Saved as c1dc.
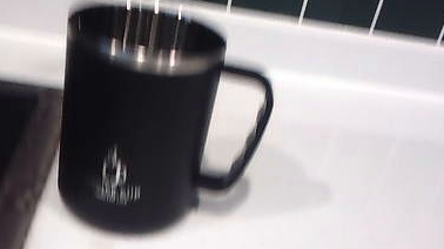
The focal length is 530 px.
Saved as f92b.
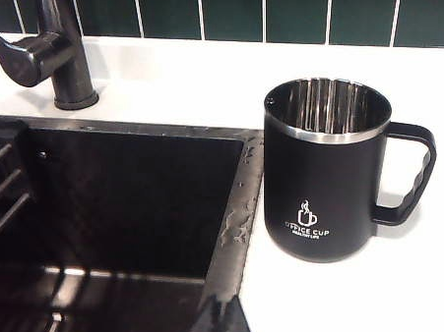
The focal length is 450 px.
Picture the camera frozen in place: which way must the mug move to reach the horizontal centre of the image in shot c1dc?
right
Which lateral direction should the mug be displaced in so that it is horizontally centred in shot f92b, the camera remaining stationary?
left
